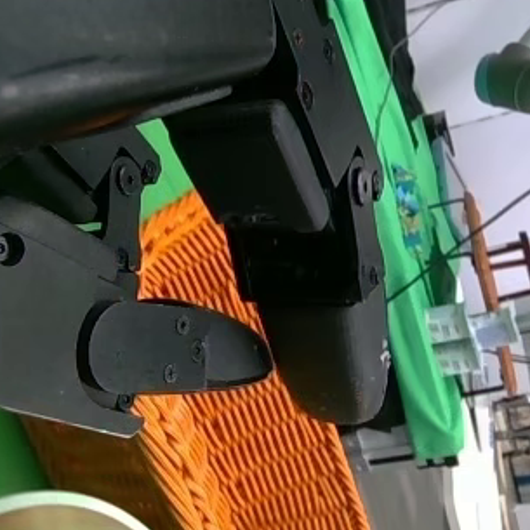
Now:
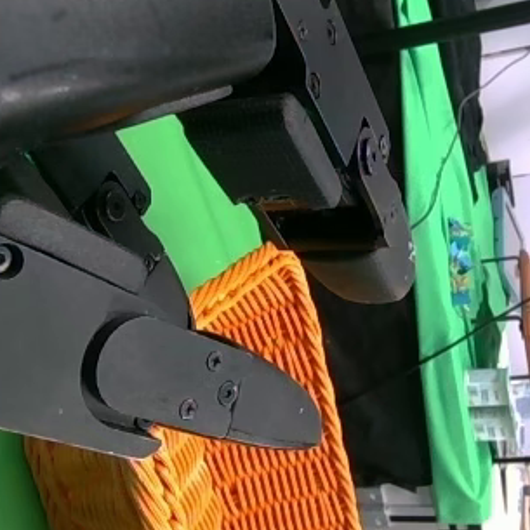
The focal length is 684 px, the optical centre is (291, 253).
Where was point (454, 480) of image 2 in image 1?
[426, 415]
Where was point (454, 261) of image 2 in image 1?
[402, 205]
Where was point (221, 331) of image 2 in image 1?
[184, 268]
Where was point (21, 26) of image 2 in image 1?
on the gripper
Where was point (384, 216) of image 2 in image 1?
moved
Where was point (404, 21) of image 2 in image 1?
out of view
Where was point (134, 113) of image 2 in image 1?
on the gripper
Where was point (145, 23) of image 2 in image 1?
on the gripper
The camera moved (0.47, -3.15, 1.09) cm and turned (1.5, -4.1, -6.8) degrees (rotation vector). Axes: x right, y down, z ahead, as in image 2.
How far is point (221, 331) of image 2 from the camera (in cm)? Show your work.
In image 1: (184, 268)
Lens distortion: small
Corrected for the turn = (184, 268) rotated by (-1.5, 4.1, 6.8) degrees = (231, 276)
Parallax in y = 276 - 331 = -55 px
Pixels from centre = 276 - 253 = 23 px
Depth = (focal length × move down - pixels from centre × move ahead) / parallax = (684 × (-3.15) - 23 × 1.09) / (-55) = (-2154.6 - 25.07) / (-55) = -2179.67 / (-55) = 39.6 cm
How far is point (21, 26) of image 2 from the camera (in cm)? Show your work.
In image 1: it moves with the camera, so can't triangulate
Depth ≈ 6.1 cm
